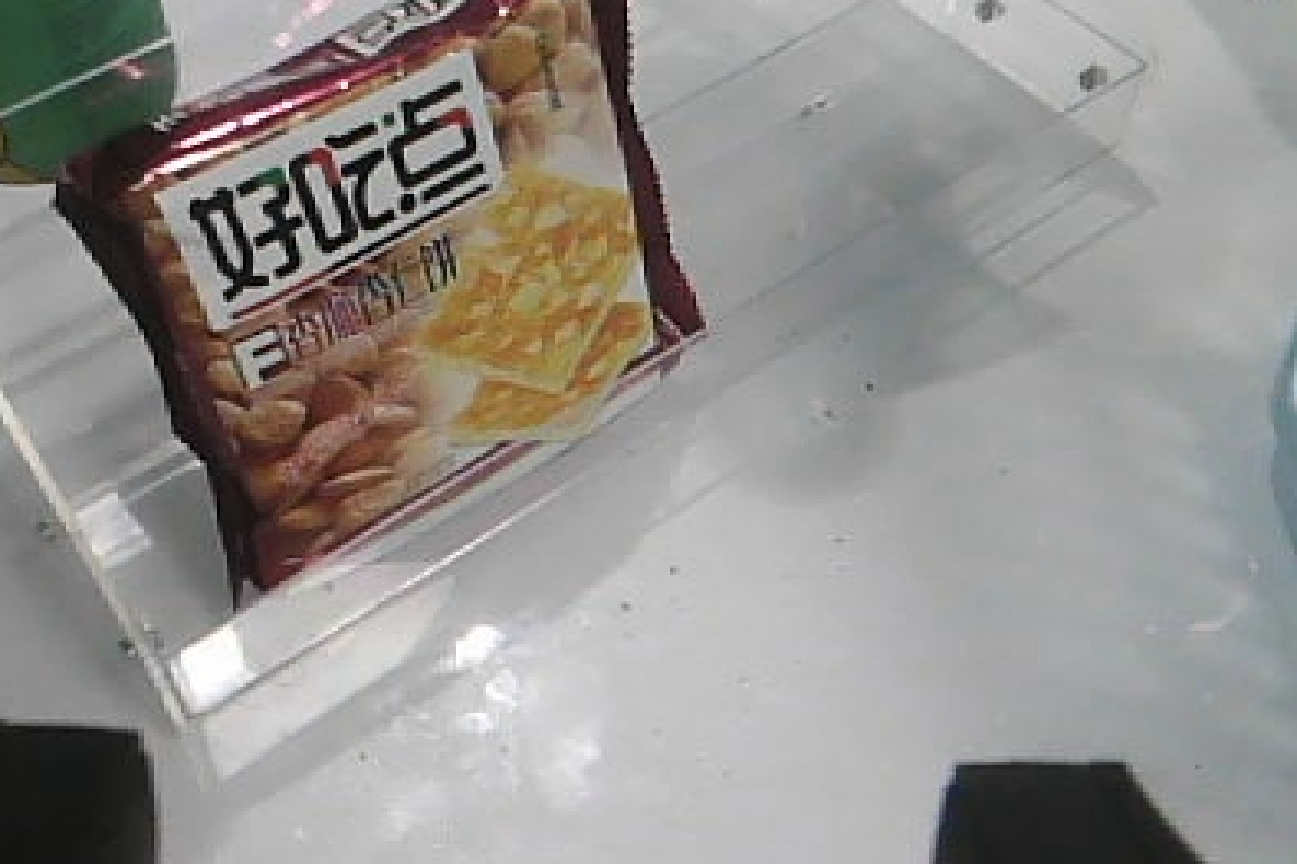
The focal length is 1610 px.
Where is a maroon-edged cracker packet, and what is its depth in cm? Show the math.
Pixel: (392, 267)
Edge pixels: (161, 378), (644, 149)
Span in pixels = √((644 - 161)² + (378 - 149)²) = 535 px
Actual span ≈ 13.6 cm
Distance from the camera = focal length · actual span / span in pixels = 1610 · 13.6 / 535 = 40.9 cm
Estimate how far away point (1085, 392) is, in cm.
46.2
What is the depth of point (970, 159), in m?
0.521
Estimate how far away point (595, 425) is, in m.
0.452
